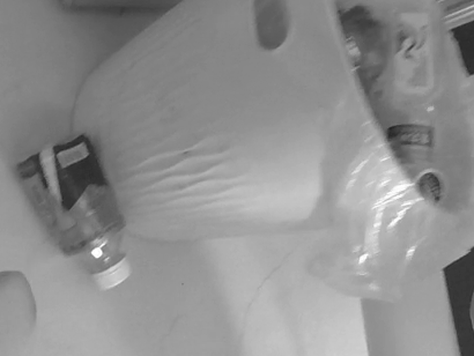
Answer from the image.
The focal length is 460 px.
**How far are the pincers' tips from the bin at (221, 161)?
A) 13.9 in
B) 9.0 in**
B

